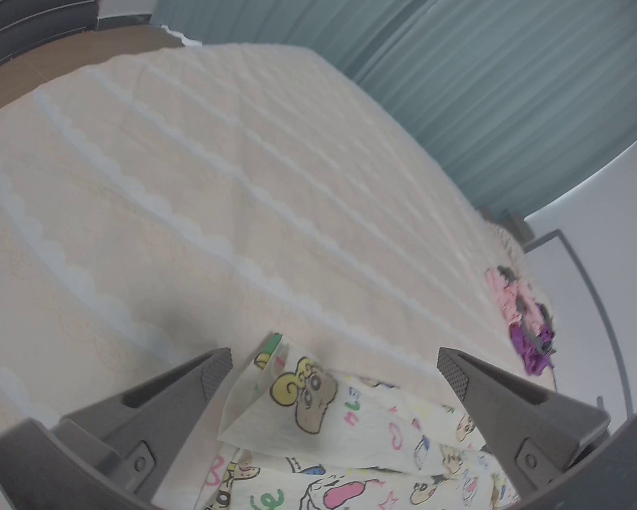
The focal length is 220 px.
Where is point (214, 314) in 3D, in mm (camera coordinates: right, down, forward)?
(-69, 39, 137)

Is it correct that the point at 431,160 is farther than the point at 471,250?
Yes

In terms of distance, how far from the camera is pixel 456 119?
3.543ft

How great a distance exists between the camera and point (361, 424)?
0.392 feet

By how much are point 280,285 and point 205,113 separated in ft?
0.73

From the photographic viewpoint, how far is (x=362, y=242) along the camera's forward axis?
0.27 m

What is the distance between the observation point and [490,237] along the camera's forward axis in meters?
1.02

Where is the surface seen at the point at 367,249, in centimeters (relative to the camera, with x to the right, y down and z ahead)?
(6.0, -0.7, 26.9)

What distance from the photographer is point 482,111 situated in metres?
0.99

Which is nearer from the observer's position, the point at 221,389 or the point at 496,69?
the point at 221,389

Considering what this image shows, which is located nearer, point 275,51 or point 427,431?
point 427,431

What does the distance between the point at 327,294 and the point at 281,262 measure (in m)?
0.05

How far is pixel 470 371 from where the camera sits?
63 mm

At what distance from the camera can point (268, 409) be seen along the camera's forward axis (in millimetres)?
97

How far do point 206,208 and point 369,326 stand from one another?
18.3 centimetres

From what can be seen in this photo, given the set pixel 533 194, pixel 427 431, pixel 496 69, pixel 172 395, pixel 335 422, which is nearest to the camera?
pixel 172 395

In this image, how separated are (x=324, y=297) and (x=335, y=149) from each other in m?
0.27

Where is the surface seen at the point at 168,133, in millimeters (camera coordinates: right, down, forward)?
(-151, -118, 177)

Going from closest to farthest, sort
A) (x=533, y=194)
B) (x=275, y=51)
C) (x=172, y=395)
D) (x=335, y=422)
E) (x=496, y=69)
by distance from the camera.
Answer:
(x=172, y=395)
(x=335, y=422)
(x=275, y=51)
(x=496, y=69)
(x=533, y=194)

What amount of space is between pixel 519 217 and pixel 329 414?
2169 mm

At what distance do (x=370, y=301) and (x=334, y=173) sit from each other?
194 millimetres

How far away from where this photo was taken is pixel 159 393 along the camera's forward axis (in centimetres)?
5.3

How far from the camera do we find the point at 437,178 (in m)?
0.79
